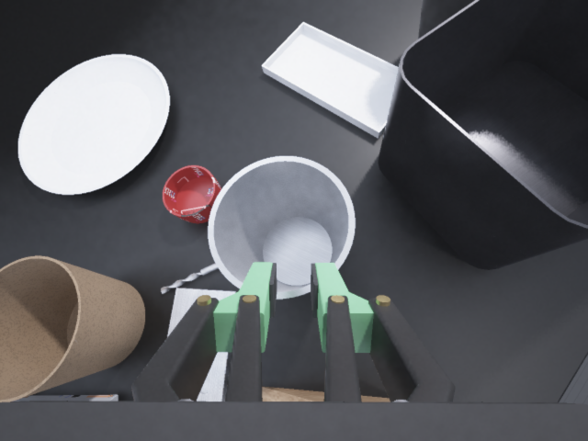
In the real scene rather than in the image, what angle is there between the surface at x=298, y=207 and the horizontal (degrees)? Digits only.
80
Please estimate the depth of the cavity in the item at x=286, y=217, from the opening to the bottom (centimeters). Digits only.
7.9
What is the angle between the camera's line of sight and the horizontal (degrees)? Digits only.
70
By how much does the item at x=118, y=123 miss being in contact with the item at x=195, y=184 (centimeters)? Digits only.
5.0
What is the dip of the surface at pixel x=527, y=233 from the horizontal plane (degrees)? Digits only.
90
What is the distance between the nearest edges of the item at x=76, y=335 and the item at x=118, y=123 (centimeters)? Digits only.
9.0
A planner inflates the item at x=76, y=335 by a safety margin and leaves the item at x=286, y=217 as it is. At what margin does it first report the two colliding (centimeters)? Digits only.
9.3
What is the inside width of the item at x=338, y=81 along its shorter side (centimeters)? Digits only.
6.8
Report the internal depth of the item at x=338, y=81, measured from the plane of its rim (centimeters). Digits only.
0.8
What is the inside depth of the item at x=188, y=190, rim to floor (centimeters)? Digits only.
1.9
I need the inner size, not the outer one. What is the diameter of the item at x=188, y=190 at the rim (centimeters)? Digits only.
4.7
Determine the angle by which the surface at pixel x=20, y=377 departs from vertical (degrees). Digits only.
5
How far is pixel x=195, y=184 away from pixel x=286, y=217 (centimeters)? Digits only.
10.0
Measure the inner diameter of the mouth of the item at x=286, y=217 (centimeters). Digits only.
8.6
